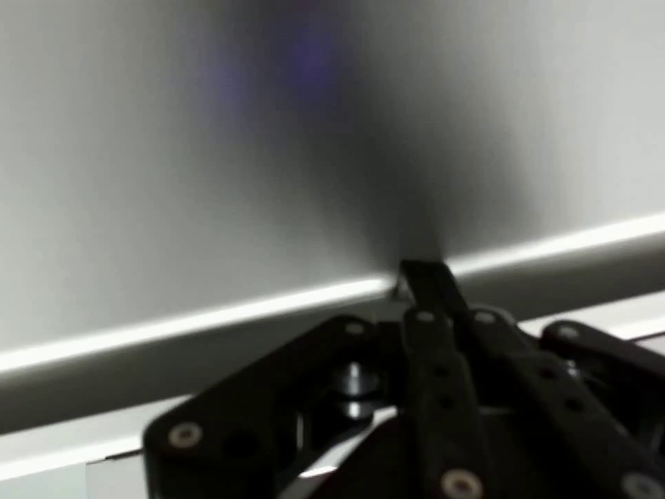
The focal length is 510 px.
Checking: how far is the spot at pixel <190, 412> from my camera right now (meters)?
Answer:
0.091 meters
Checking: how far is the spot at pixel <143, 416> from my camera right now (meters)?
Answer:
0.150 meters
Checking: how far is the spot at pixel <197, 477> from my camera right now (meters)?
Answer:
0.080 meters
Checking: how far is the spot at pixel <358, 448> from my camera right now (meters)?
Answer:
0.088 meters
Checking: how far is the spot at pixel <262, 407> from my camera right now (meters)?
Answer:
0.092 meters
